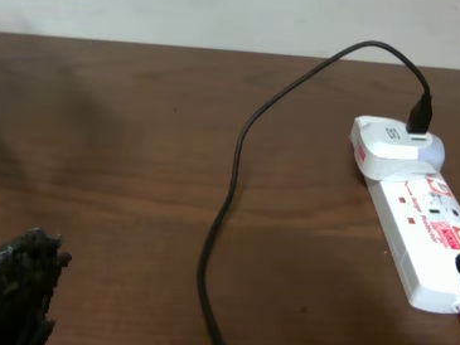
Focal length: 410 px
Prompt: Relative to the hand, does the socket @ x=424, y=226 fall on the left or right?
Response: Hmm, right.

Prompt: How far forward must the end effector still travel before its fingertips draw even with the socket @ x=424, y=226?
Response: The socket @ x=424, y=226: 16.0 cm.

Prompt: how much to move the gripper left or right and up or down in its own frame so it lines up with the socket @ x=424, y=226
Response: It's 12.3 cm right and 12.0 cm down.

